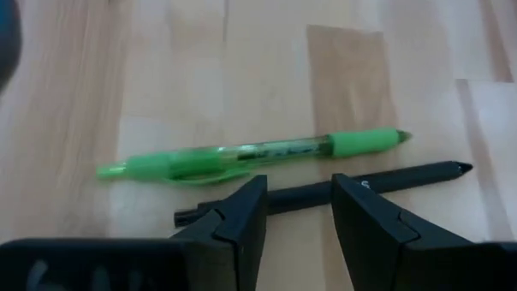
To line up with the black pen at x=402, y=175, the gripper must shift right.
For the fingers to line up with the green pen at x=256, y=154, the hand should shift 19 millimeters left.
